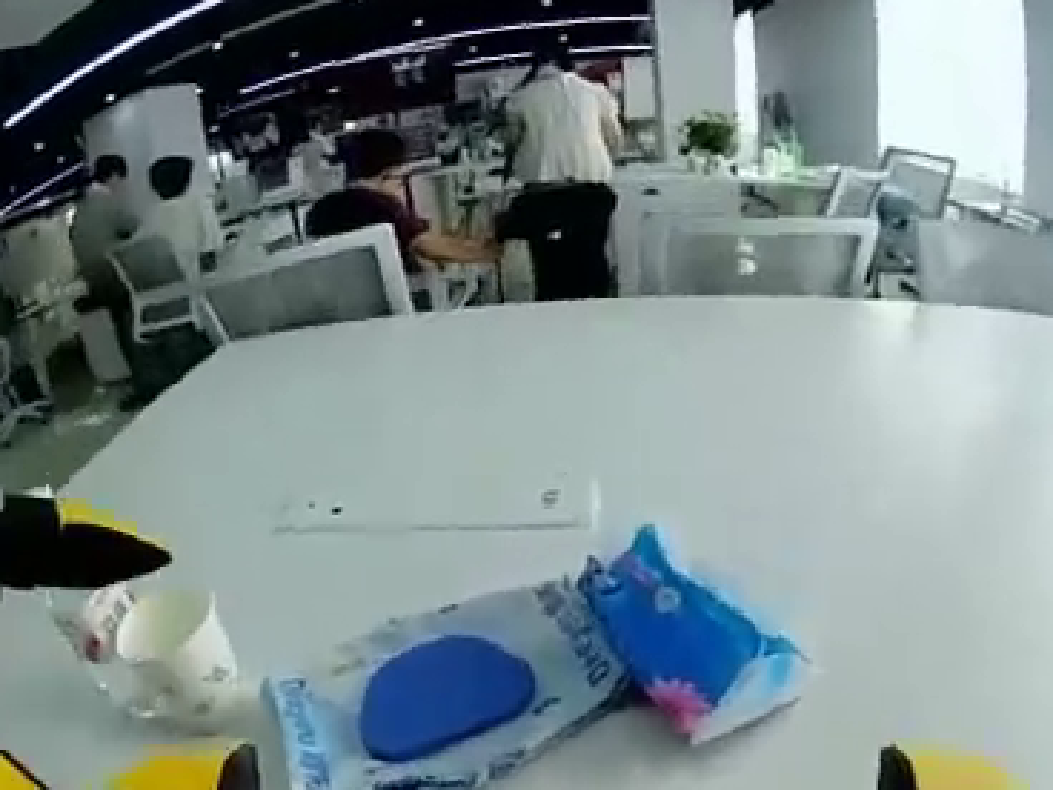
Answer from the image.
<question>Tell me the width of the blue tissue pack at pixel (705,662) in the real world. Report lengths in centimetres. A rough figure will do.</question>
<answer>7</answer>
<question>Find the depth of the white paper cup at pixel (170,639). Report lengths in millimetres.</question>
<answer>332</answer>
